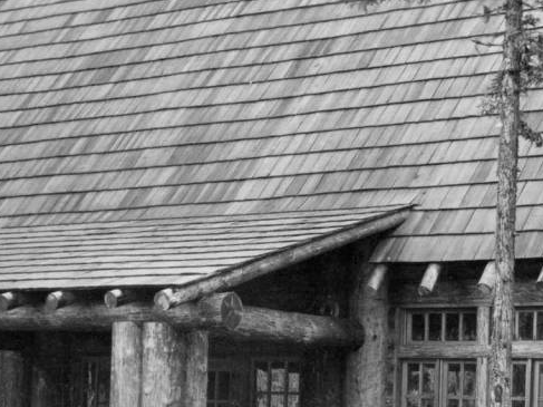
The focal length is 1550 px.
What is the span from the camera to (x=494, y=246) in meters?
13.1

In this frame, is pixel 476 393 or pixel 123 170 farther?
pixel 123 170

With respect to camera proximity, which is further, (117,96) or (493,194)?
(117,96)

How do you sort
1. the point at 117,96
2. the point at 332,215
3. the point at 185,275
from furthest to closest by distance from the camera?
the point at 117,96, the point at 332,215, the point at 185,275

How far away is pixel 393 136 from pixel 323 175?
781 mm

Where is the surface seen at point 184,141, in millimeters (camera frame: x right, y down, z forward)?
(-948, -680, 16926)

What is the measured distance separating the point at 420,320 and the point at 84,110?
5.47 m

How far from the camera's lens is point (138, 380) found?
12723mm

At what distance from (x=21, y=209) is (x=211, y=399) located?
9.95ft

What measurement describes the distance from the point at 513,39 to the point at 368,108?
4.63m

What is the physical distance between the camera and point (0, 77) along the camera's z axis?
1984cm

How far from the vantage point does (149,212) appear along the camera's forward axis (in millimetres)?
16063

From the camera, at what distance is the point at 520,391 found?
14168mm

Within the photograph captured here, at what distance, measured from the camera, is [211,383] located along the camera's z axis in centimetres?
1631

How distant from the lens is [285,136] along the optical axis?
16.3 m

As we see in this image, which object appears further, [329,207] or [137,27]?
[137,27]

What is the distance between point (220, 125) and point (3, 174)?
2.73 m

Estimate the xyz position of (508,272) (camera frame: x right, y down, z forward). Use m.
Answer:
(1.71, 0.50, 11.32)

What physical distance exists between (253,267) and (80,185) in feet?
15.5

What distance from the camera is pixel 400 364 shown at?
14789 millimetres

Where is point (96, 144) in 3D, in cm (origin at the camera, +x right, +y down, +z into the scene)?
(-199, -67, 1757)

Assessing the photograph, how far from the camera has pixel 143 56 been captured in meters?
18.7

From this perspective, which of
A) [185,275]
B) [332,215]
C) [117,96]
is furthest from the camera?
[117,96]
